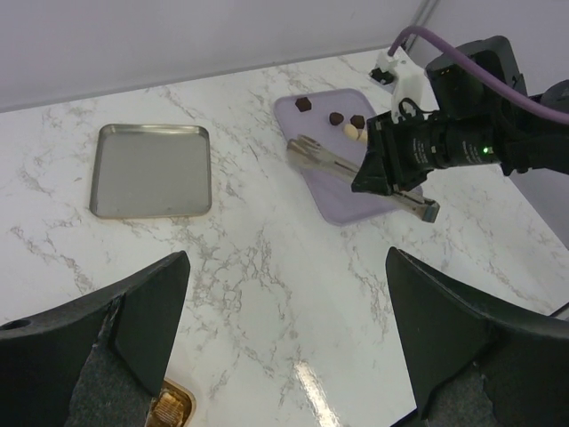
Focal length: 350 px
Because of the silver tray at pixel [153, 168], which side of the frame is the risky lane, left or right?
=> left
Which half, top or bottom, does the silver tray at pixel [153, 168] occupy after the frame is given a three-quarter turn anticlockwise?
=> top
